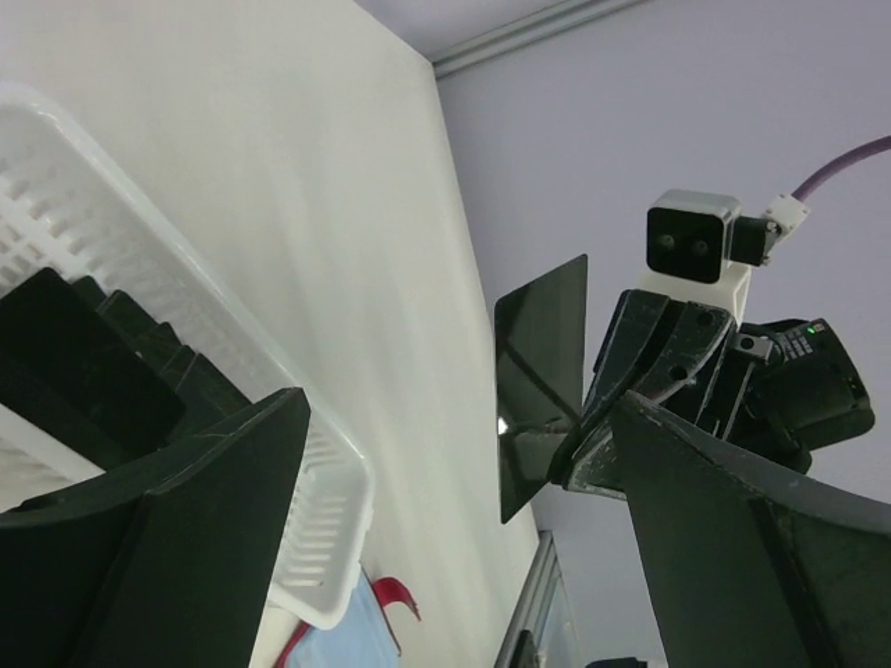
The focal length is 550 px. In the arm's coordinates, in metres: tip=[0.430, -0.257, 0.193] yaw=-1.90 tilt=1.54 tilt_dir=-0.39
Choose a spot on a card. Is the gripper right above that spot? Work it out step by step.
Card: pixel (542, 383)
Spot straight below the gripper: (55, 492)
Error right in the picture ~ 0.036 m
Error up in the picture ~ 0.022 m
Picture right, in the arm's axes = (cos(yaw), sin(yaw)) = (cos(-1.90), sin(-1.90)) = (-0.323, -0.946)
Picture up, in the arm's axes = (-sin(yaw), cos(yaw)) = (0.946, -0.323)
Move = error right * picture right + error up * picture up = 0.036 * (-0.323, -0.946) + 0.022 * (0.946, -0.323) = (0.009, -0.041) m
Target = tip + move = (0.430, -0.257) + (0.009, -0.041) = (0.439, -0.298) m
Length of the move = sqrt(0.009**2 + (-0.041)**2) = 0.042 m
Lined up (within 0.02 m)? 0.042 >= 0.02, so no
